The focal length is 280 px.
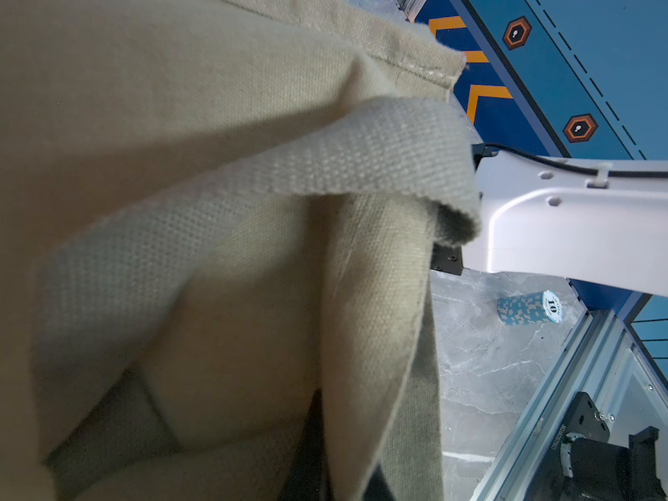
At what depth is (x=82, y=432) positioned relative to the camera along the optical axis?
0.08m

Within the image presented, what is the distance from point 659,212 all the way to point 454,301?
11.33 inches

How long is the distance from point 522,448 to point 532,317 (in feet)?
0.53

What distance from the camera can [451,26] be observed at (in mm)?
579

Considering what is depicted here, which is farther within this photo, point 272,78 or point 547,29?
point 547,29

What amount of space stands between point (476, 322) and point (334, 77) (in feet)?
1.34

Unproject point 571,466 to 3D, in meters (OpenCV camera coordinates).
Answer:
(0.311, 0.264, 0.367)

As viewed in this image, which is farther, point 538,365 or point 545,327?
point 545,327

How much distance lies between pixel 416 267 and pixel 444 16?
2.386 feet

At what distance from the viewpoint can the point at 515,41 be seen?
19.97 inches

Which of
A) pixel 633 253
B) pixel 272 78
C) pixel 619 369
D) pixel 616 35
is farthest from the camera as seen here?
pixel 619 369

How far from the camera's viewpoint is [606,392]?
472mm

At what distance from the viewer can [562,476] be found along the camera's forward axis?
0.37m

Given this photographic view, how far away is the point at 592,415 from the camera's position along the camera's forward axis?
0.43m

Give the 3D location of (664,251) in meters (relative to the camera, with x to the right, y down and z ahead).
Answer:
(0.147, 0.001, 0.123)

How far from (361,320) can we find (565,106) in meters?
0.64

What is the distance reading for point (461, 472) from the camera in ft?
1.07

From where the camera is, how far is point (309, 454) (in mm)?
66

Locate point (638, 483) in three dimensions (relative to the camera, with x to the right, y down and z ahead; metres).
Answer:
(0.320, 0.229, 0.294)

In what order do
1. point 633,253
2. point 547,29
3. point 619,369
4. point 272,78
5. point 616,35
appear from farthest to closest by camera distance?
point 619,369, point 547,29, point 616,35, point 633,253, point 272,78

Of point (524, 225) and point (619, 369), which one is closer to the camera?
point (524, 225)

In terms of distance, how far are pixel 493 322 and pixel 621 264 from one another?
0.31m

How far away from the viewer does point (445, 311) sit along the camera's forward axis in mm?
386
